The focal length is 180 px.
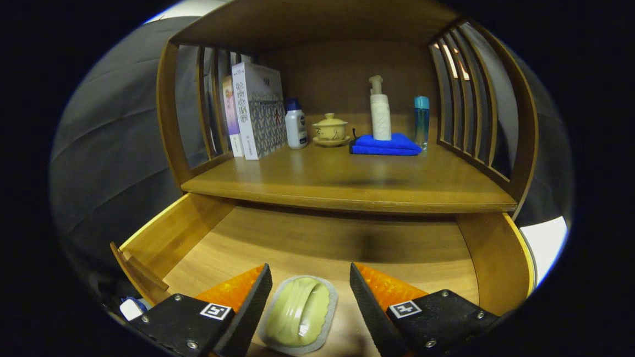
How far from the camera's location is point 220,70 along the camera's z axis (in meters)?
0.314

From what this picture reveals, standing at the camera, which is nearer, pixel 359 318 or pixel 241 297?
pixel 241 297

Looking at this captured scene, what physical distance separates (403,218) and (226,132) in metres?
0.447

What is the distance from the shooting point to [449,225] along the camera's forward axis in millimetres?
267

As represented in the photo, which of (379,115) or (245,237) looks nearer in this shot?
(245,237)

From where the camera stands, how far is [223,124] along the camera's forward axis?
0.370 metres

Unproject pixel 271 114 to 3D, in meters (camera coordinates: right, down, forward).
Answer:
(-0.108, -0.178, 0.396)

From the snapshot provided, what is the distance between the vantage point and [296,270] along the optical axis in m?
0.219

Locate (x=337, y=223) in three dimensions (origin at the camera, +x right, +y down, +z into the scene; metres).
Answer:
(0.036, 0.093, 0.319)

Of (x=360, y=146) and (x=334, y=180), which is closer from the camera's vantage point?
(x=334, y=180)

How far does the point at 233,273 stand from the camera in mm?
210

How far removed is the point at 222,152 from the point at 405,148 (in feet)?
1.333

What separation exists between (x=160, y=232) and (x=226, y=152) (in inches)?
10.47

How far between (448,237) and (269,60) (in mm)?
692

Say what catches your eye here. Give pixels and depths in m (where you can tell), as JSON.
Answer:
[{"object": "pump bottle", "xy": [380, 109], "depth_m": 0.375}, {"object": "blue-capped bottle", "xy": [421, 121], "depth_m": 0.356}, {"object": "grey dish", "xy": [327, 321]}, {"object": "open drawer", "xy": [182, 232], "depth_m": 0.242}, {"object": "countertop", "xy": [348, 183], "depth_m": 0.225}, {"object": "blue cloth", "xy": [387, 145], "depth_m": 0.338}]

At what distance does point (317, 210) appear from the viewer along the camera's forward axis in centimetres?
36.1

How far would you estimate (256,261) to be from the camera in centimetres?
23.5

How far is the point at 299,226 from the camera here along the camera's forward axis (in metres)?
0.317
